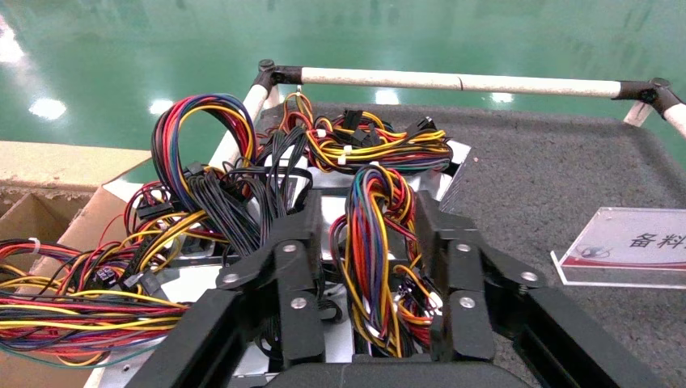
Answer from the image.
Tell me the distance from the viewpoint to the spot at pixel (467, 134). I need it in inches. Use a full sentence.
The spot at pixel (467, 134) lies at roughly 22.2 in from the camera.

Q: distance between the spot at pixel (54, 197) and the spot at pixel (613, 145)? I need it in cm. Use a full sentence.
The spot at pixel (54, 197) and the spot at pixel (613, 145) sit about 80.3 cm from each other.

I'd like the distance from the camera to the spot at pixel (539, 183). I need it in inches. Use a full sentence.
From where the picture was taken, the spot at pixel (539, 183) is about 19.1 in away.

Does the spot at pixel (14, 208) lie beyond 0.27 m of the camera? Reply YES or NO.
YES.

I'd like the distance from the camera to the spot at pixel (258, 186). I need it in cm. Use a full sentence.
The spot at pixel (258, 186) appears at a camera distance of 22.7 cm.

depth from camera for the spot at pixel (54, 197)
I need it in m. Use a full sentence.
In camera coordinates, the spot at pixel (54, 197) has a depth of 0.446 m.

